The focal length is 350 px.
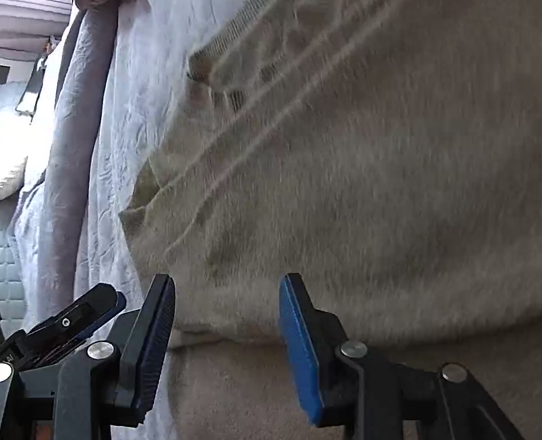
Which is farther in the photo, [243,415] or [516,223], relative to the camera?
[243,415]

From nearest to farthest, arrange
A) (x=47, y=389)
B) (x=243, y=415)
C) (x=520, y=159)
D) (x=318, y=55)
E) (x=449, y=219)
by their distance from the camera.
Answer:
1. (x=47, y=389)
2. (x=520, y=159)
3. (x=449, y=219)
4. (x=318, y=55)
5. (x=243, y=415)

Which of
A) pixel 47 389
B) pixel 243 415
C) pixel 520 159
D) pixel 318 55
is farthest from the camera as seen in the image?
pixel 243 415

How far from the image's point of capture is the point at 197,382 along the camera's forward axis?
25.8 cm

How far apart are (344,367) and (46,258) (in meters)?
0.636

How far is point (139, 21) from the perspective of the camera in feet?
1.331

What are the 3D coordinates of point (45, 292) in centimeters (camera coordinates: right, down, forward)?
(-42.6, 14.7, 55.6)

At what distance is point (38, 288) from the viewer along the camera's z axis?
0.567 m

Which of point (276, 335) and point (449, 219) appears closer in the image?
point (449, 219)

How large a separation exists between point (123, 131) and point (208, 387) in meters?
0.314

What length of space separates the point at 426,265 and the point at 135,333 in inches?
4.09

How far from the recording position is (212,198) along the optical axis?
0.239 m

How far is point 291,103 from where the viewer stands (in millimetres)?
179

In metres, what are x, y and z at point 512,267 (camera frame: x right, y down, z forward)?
(0.085, 0.018, 0.099)

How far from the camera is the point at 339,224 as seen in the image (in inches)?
6.15

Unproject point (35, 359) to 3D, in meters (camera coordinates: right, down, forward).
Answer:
(-0.127, 0.081, 0.149)

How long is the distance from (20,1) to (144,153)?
6.073 ft

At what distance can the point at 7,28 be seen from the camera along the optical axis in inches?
54.01

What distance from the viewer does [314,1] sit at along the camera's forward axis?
0.166 meters

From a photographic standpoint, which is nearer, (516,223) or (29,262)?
(516,223)

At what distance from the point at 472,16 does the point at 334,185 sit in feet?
0.325

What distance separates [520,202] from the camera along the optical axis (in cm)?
9.9

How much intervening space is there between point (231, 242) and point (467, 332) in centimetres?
15.2
